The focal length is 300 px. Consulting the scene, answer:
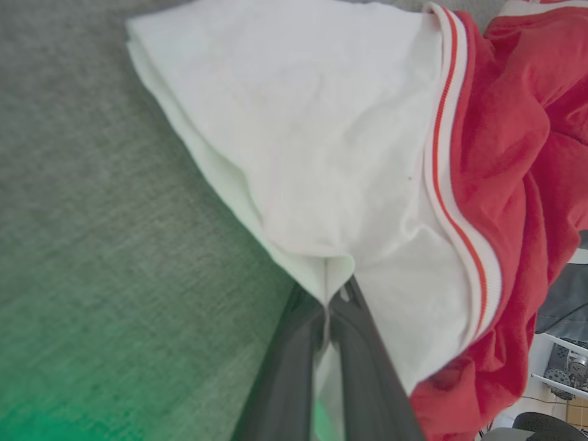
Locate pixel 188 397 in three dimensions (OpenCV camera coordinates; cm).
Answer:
(-3.0, 5.1, 9.0)

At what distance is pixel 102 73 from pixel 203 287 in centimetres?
5.9

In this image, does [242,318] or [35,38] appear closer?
[35,38]

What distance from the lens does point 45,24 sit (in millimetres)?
66

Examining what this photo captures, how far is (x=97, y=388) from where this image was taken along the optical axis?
0.078 m

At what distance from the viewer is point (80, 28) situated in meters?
0.070

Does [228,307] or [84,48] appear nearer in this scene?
[84,48]

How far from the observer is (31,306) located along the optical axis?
2.74 inches

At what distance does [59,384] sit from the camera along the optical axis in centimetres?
7.4

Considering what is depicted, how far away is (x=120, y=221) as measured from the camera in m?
0.077

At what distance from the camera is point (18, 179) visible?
0.066 m

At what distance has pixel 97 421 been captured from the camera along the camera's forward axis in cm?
7.9

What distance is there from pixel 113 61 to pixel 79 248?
44mm

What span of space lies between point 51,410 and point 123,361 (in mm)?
17

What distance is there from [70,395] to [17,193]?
4.8 centimetres

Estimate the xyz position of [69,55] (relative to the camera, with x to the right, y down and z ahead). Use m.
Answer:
(-0.050, -0.037, 0.069)

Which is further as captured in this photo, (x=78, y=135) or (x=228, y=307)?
(x=228, y=307)

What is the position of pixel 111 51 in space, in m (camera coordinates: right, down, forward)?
(-0.043, -0.040, 0.073)

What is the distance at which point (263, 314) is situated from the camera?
9.9 centimetres
